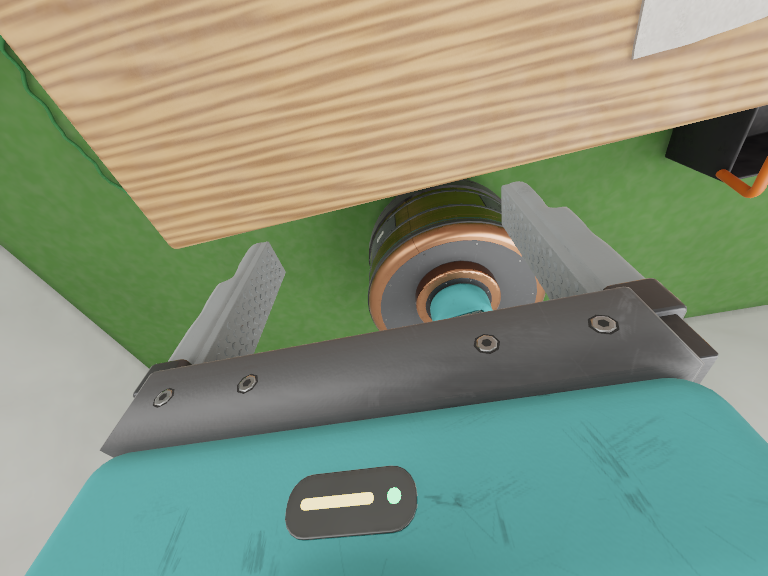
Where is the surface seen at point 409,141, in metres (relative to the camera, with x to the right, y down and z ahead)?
(0.035, -0.203, 0.430)

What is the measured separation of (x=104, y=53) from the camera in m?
0.365

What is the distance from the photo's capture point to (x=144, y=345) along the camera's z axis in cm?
180.2

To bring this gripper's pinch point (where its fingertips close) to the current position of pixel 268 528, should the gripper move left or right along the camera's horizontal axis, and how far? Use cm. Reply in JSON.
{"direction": "left", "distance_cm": 1.6}

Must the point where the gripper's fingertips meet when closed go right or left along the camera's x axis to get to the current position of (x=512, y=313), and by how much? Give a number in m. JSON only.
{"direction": "right", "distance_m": 0.026}

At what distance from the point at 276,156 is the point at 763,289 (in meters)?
2.388

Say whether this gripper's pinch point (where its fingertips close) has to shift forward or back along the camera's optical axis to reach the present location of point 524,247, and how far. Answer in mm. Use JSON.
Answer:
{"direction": "back", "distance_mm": 30}

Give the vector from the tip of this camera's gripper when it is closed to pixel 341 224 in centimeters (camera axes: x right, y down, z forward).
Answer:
(-18.1, -24.5, 117.5)

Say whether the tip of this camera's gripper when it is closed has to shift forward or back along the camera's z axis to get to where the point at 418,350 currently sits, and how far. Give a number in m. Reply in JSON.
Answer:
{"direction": "back", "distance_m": 0.088}

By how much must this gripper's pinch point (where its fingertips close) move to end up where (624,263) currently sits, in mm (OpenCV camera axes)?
(65, 20, -67)

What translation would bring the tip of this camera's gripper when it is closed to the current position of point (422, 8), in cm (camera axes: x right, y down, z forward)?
(4.3, -28.3, 19.3)

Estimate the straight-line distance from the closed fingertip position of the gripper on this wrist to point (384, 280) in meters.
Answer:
0.814

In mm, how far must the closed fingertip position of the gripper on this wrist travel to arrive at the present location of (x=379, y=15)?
340

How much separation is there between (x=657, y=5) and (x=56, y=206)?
1.873 metres

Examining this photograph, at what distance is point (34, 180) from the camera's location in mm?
1194

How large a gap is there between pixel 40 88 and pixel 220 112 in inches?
45.72

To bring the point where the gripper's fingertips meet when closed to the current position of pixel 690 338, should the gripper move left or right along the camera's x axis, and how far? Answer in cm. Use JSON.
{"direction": "right", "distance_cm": 6.3}

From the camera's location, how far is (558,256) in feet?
0.304

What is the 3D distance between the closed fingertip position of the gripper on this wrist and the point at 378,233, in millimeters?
1011

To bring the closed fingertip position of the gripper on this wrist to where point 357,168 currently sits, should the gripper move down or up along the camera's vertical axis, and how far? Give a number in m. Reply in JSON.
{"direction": "up", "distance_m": 0.147}
